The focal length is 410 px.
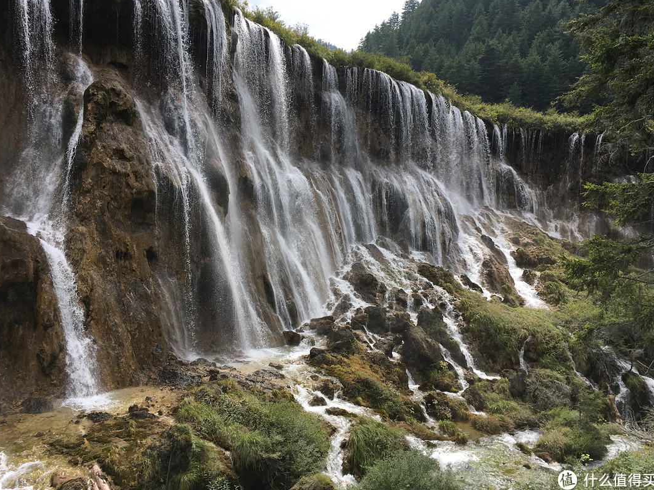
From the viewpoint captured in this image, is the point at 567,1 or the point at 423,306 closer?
the point at 423,306

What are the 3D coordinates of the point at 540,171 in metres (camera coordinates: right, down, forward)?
(17.77, -6.11, 33.78)

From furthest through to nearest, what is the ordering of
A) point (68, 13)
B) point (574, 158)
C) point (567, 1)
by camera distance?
point (567, 1)
point (574, 158)
point (68, 13)

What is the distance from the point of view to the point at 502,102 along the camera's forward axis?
154 ft

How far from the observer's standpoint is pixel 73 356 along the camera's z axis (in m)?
9.17

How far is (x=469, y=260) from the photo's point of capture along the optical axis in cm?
2453

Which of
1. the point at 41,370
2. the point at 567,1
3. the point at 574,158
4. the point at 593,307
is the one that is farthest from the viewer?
the point at 567,1

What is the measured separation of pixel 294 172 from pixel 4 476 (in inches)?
682

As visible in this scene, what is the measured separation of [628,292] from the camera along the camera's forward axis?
891cm

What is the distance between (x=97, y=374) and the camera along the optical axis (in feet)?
30.5

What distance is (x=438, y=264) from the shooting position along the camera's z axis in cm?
2336

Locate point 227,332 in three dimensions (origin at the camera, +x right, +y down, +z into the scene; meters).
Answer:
(-3.30, 2.90, 13.44)

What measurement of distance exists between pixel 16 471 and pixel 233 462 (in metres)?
3.13

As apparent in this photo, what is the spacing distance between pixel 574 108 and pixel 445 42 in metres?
21.6

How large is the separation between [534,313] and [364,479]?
14.0m

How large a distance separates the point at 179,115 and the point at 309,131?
31.5 feet

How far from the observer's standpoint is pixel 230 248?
50.4 ft

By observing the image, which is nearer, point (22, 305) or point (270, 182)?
point (22, 305)

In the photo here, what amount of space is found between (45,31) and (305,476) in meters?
15.8

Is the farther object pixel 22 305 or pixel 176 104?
pixel 176 104

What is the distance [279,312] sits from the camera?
613 inches

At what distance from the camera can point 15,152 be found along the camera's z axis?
1208 centimetres

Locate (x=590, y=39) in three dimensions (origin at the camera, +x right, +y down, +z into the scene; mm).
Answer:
(9921, -7747, 15258)
